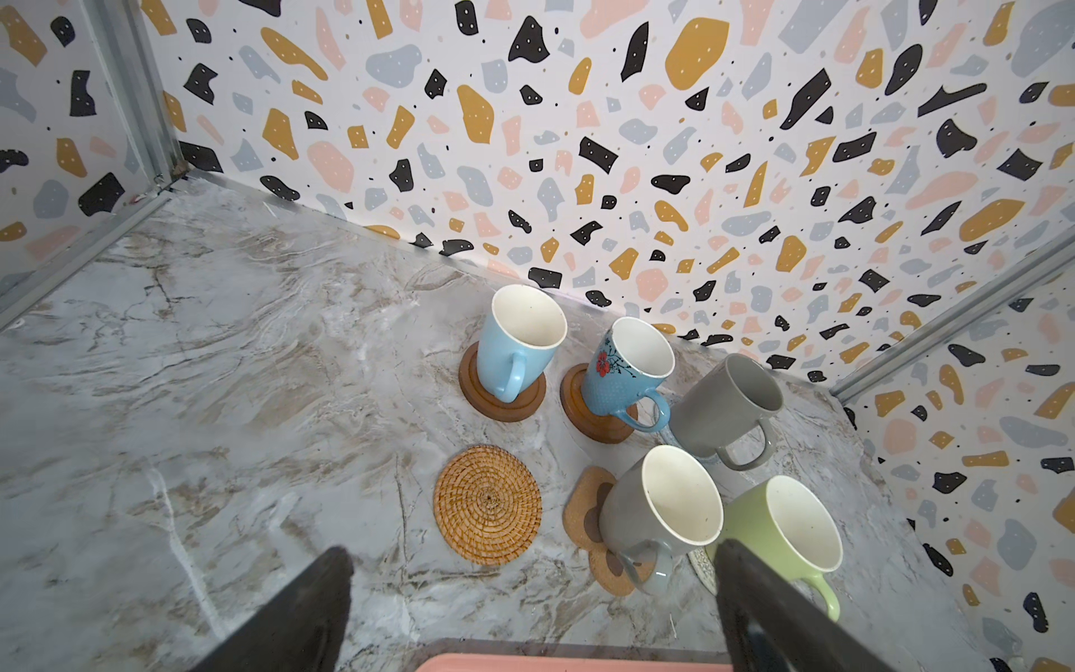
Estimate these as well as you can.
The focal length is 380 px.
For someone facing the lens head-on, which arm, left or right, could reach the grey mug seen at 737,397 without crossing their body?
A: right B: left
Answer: B
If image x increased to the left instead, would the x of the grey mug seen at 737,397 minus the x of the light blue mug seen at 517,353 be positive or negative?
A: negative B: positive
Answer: A
